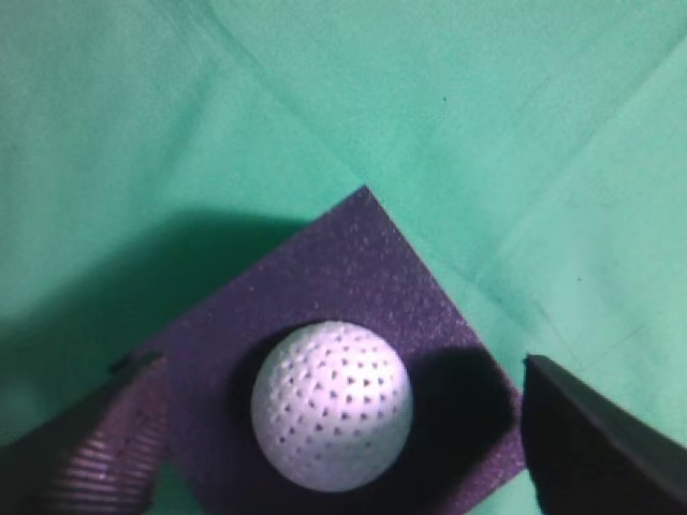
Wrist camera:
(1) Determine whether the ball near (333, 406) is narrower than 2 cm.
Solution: no
